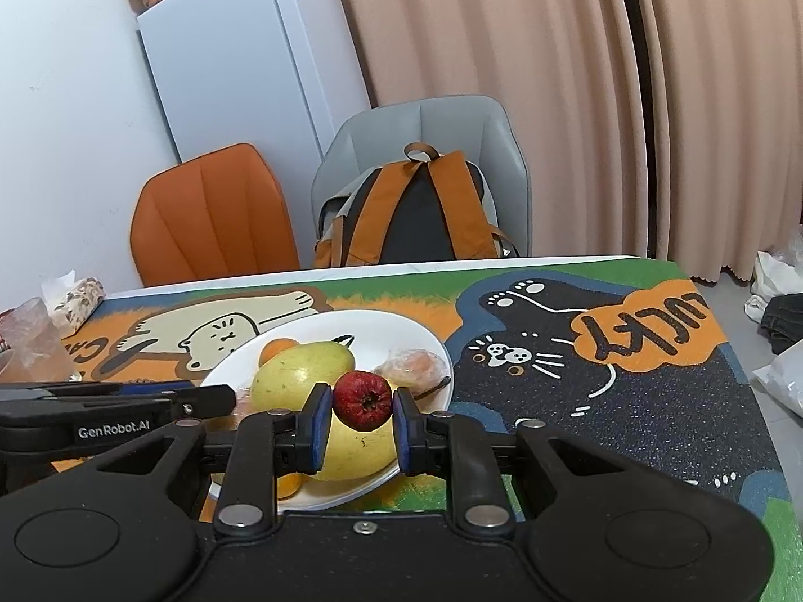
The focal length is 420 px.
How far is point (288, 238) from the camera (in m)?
1.09
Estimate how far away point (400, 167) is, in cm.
78.8
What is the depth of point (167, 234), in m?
1.10
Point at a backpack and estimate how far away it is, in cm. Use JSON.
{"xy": [413, 210], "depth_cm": 73.3}
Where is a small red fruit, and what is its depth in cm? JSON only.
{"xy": [360, 393], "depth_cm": 13.3}
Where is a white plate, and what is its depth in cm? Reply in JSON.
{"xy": [379, 332], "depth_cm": 34.8}
